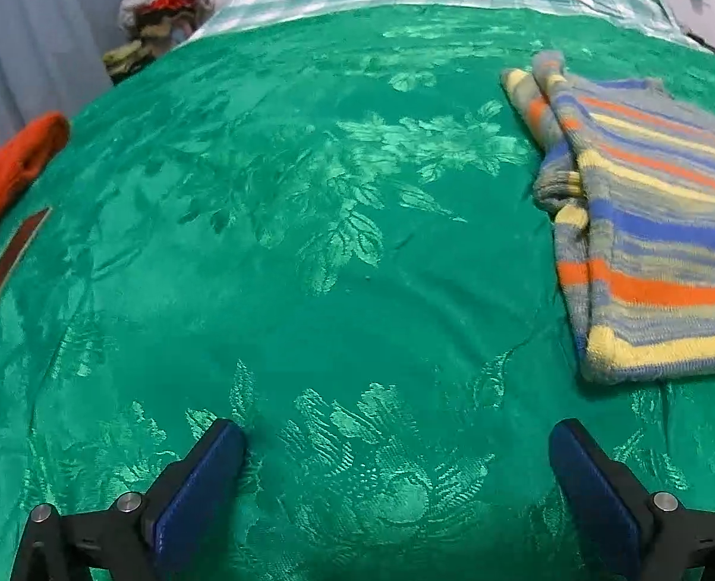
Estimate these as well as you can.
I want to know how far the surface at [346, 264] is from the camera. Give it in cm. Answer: 14.7 cm
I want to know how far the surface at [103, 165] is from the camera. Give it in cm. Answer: 34.1 cm
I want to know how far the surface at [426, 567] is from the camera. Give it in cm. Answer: 7.6 cm
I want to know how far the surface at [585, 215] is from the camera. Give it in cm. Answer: 12.7 cm
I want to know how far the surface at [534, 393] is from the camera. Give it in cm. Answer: 9.9 cm
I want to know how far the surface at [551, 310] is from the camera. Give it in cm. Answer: 11.5 cm
